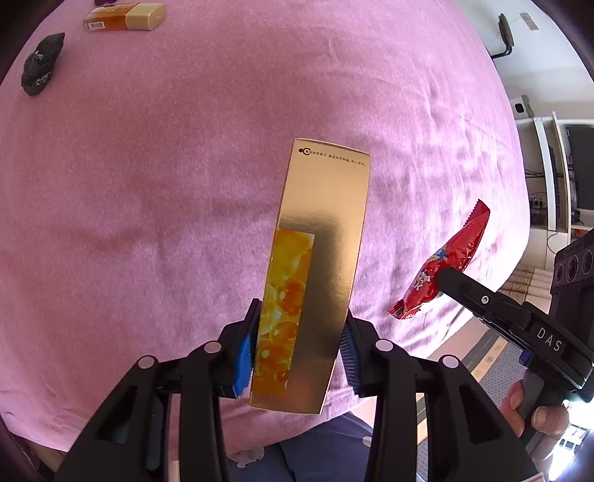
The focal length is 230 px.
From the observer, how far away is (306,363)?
0.091 m

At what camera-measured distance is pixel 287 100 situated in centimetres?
17.7

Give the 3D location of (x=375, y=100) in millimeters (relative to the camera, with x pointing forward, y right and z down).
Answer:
(207, 88, -166)

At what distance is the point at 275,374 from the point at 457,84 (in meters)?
0.522

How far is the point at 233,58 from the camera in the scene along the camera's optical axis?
15.4 centimetres

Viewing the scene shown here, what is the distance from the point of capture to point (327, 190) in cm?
9.6

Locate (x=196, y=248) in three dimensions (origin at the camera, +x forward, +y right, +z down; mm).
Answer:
(167, -79, 1)

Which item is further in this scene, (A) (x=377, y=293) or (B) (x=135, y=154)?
(A) (x=377, y=293)

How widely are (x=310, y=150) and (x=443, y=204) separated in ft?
0.827

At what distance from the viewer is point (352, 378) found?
3.04 inches

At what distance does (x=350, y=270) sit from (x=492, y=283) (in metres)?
0.460

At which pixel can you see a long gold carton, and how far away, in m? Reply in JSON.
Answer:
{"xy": [323, 237], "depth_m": 0.095}

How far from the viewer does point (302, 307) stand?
0.093m

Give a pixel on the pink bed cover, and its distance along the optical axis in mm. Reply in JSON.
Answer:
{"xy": [148, 185], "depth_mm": 149}

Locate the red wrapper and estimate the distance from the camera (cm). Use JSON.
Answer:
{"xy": [450, 259], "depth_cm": 15.3}

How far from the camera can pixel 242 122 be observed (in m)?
0.168

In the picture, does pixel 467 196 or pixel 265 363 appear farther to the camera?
pixel 467 196

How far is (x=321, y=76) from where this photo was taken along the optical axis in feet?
0.600

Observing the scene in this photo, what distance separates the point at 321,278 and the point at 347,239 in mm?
20

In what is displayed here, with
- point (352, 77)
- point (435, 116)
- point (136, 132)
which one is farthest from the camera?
point (435, 116)
